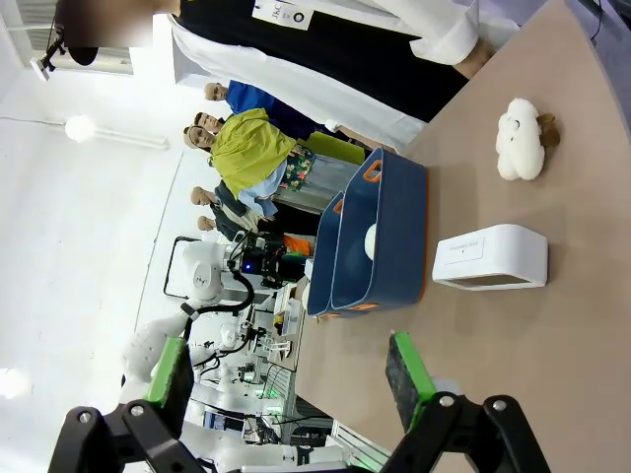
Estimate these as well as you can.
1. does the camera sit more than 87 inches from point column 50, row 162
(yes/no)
yes
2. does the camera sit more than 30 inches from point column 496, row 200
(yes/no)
no
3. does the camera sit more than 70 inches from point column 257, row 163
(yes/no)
yes
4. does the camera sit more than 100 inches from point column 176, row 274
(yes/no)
yes
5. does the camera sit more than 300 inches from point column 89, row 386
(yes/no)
no
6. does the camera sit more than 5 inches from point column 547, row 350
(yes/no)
yes
